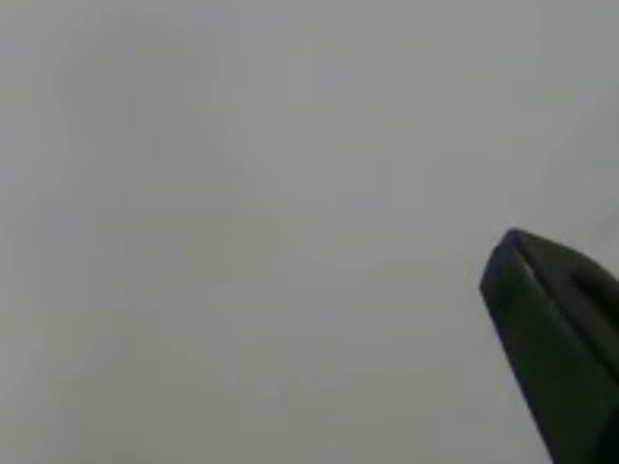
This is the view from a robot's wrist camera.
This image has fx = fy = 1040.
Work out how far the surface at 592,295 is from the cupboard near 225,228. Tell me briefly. Around 0.328 metres, point to point.
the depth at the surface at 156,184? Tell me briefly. Around 0.427 metres.
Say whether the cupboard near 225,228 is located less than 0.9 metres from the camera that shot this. Yep
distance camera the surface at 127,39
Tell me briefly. Somewhere near 0.384 metres.
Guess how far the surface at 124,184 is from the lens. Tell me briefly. I'd say 0.422 metres.
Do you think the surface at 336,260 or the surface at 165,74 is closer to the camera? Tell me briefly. The surface at 165,74 is closest.
